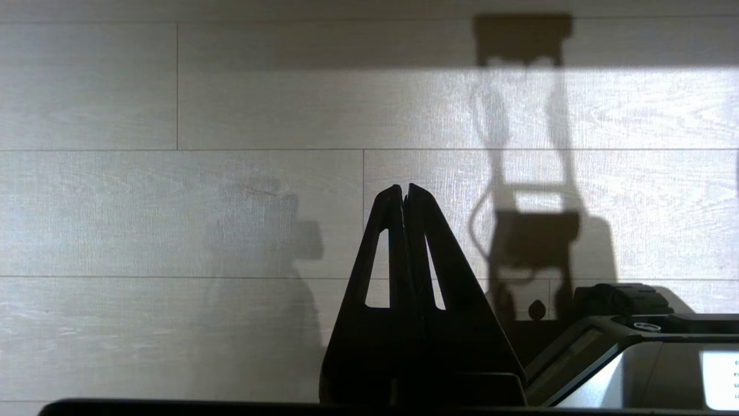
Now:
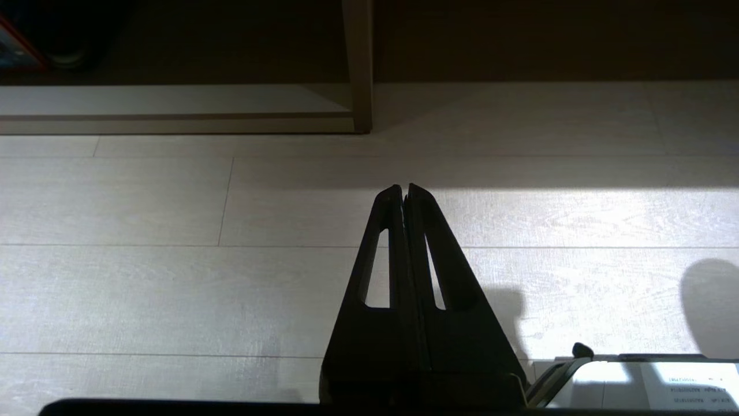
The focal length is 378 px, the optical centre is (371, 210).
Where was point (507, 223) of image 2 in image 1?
[542, 117]
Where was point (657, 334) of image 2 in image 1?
[694, 252]
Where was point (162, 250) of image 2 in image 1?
[109, 156]
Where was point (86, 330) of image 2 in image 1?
[44, 251]
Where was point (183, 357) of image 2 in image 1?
[161, 280]
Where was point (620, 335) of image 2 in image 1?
[652, 253]
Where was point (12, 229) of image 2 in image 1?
out of view
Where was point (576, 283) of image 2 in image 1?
[614, 194]
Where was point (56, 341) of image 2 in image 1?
[13, 263]
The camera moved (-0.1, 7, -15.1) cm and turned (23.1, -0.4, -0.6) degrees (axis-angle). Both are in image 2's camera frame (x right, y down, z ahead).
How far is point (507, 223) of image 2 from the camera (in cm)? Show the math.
In image 1: (542, 117)
Lens distortion: small
Without the rotation = (542, 117) rotated by (-23.1, 0.4, 0.6) degrees = (543, 273)
Shift in y = 273 - 223 = 50 px
Pixels from centre = 273 - 210 = 63 px
Depth = (focal length · move down - pixels from centre · move ahead) / shift = (378 · 7 - 63 · (-15.1)) / 50 = (2646 - (-951.3)) / 50 = 3597.3 / 50 = 71.9 cm
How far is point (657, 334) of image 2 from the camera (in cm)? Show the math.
In image 1: (694, 252)
Lens distortion: small
Without the rotation = (694, 252) rotated by (-23.1, 0.4, 0.6) degrees = (744, 428)
Shift in y = 428 - 334 = 94 px
Pixels from centre = 428 - 210 = 218 px
Depth = (focal length · move down - pixels from centre · move ahead) / shift = (378 · 7 - 218 · (-15.1)) / 94 = (2646 - (-3291.8)) / 94 = 5937.8 / 94 = 63.2 cm
